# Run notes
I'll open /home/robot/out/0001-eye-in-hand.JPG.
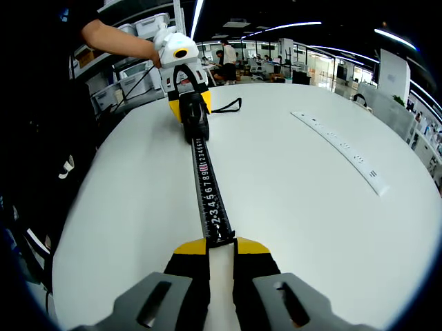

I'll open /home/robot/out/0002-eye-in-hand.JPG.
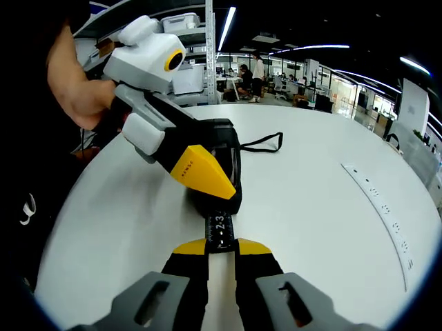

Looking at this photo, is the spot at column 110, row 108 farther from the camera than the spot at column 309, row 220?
nope
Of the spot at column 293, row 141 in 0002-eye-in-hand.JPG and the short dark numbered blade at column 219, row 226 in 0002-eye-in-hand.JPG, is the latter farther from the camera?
nope
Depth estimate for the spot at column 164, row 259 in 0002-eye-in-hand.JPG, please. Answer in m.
0.109m or so.
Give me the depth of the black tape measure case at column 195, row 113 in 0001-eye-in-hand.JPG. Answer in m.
Depth: 0.227m.
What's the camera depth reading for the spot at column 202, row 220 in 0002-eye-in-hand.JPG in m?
Looks like 0.146m.
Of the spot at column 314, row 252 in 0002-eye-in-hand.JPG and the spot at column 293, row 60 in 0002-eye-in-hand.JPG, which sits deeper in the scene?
The spot at column 293, row 60 in 0002-eye-in-hand.JPG, it's more distant.
